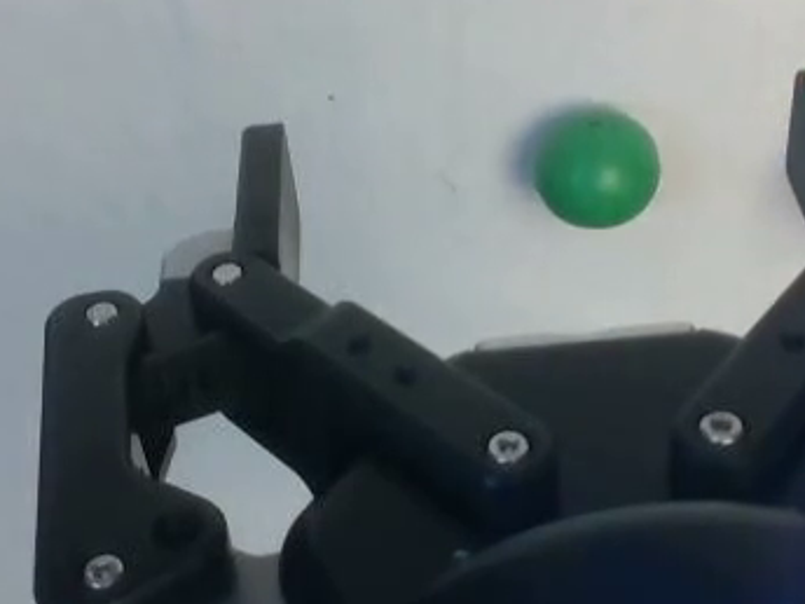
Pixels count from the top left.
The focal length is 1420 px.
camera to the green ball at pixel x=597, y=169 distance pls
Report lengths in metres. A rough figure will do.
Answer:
The camera is 0.49m from the green ball at pixel x=597, y=169.
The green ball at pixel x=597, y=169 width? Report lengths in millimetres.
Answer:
I'd estimate 42mm.
